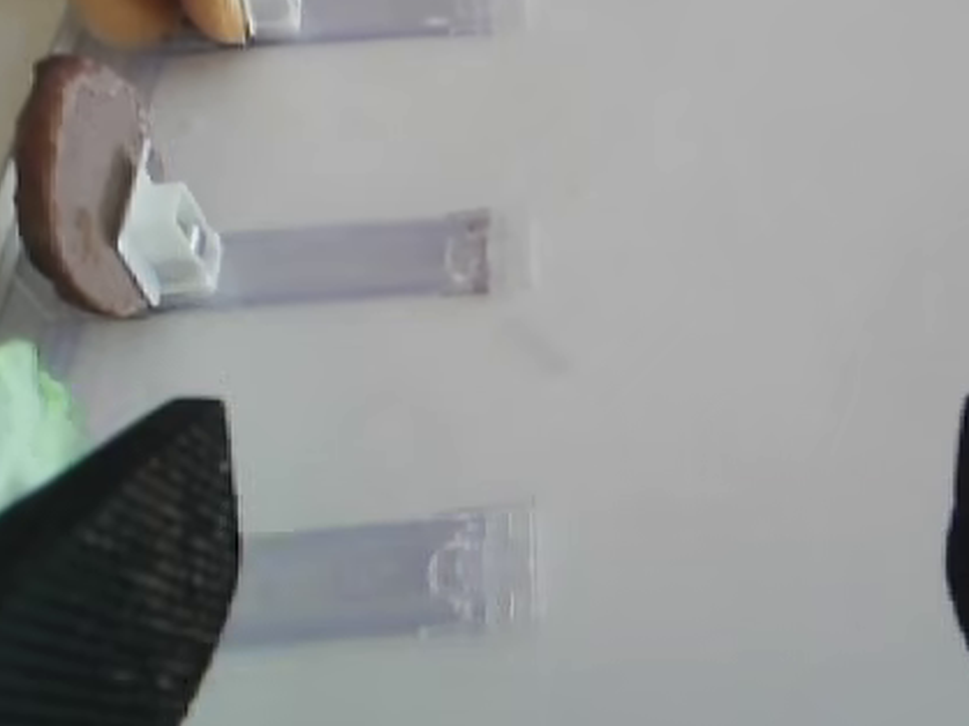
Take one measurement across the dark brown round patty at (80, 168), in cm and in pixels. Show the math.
Actual size ≈ 8.0 cm
Endpoints: (80, 58), (80, 306)
Size in pixels = 306 − 58 = 248 px
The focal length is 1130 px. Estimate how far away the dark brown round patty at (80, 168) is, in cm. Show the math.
Distance from the camera = focal length × actual size ÷ size in pixels = 1130 × 8.0 ÷ 248 = 36.5 cm
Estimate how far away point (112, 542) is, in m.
0.094
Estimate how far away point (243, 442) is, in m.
0.376
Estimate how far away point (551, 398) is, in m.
0.383
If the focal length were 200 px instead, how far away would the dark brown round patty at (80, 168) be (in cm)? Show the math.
Distance from the camera = focal length × actual size ÷ size in pixels = 200 × 8.0 ÷ 248 = 6.5 cm
